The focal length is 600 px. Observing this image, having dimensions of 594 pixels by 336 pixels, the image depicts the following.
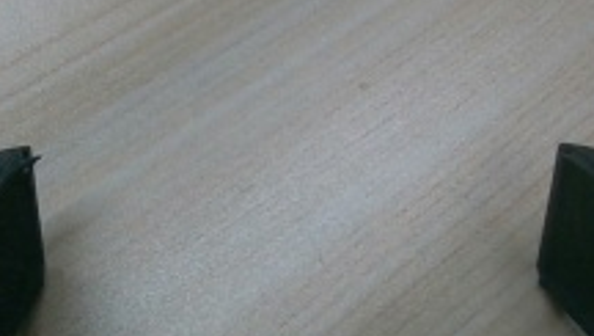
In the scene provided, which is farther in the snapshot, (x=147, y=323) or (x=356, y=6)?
(x=356, y=6)

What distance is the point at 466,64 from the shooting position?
0.409 ft

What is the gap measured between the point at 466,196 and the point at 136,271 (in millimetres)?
60

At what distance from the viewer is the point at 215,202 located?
10.7cm

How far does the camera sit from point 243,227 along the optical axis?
0.348ft

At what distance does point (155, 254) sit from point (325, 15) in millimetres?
62

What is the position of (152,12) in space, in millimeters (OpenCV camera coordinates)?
(-31, -33, 125)

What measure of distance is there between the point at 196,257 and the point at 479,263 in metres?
0.05

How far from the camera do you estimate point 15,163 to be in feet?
0.25

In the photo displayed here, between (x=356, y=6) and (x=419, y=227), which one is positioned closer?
(x=419, y=227)

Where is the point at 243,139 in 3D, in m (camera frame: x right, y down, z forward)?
(-0.010, -0.006, 0.113)

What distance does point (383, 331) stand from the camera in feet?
0.33

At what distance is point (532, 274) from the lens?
107 mm

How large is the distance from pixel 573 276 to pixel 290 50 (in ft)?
0.22

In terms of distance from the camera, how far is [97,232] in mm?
103

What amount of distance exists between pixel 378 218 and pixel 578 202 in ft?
0.12

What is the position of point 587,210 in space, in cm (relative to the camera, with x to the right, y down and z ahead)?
(3.7, 0.5, 8.1)

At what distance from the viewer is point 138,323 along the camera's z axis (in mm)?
97

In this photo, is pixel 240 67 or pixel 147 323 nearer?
pixel 147 323

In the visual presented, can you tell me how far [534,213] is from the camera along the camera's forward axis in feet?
0.37

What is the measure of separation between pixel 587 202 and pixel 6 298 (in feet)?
0.25
